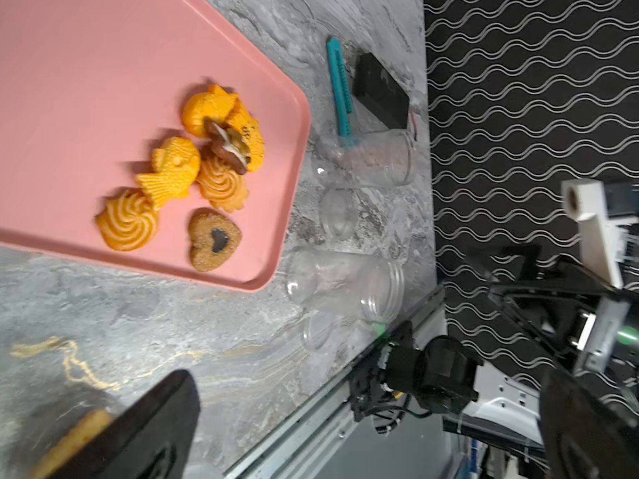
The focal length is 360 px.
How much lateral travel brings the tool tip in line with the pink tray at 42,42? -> 207 millimetres left
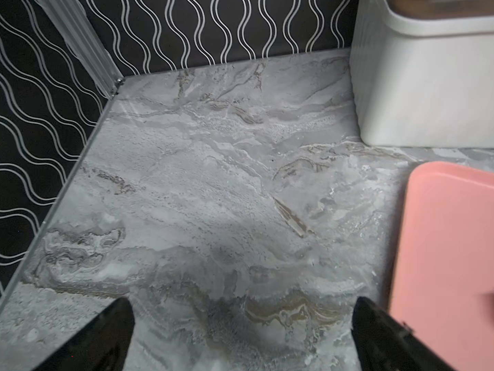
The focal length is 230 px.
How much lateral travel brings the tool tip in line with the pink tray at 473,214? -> 209 millimetres right
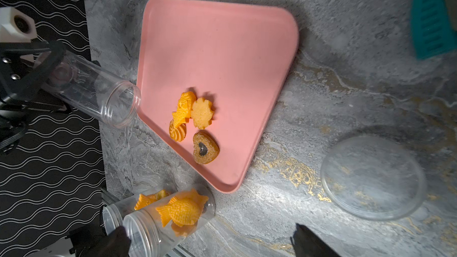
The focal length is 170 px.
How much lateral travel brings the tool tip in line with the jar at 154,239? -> 69 millimetres left
